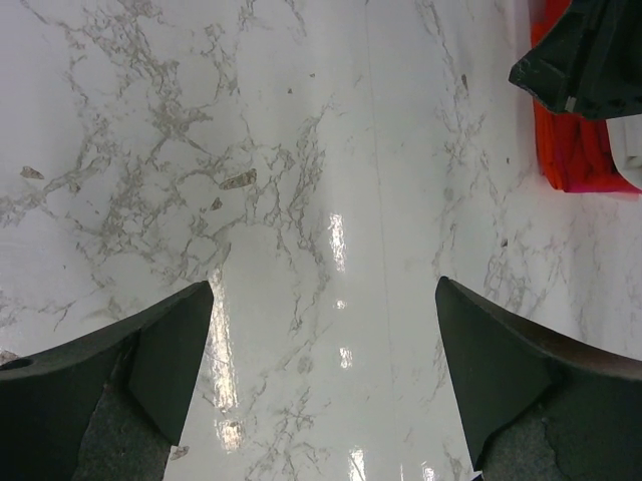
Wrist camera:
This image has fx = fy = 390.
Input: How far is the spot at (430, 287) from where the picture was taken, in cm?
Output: 34.3
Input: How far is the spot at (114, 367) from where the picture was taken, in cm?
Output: 8.1
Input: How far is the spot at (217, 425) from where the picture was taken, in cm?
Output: 24.4
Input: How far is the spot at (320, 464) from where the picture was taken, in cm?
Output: 28.6
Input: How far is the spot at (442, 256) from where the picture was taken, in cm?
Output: 35.0
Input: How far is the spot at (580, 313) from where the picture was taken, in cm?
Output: 49.1
